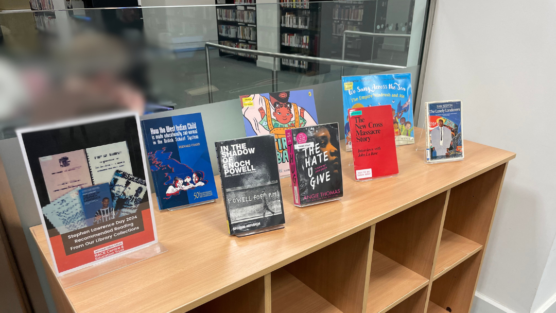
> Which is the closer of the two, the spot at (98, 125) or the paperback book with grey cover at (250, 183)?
the spot at (98, 125)
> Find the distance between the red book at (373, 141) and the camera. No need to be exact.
approx. 49 inches
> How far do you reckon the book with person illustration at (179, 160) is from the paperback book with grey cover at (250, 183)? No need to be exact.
approx. 8 inches
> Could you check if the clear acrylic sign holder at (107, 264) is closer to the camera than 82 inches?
yes
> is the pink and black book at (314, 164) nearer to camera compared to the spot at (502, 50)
yes
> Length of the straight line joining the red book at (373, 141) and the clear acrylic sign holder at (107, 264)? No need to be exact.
approx. 29 inches
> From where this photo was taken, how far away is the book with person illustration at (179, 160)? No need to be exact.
approx. 42 inches
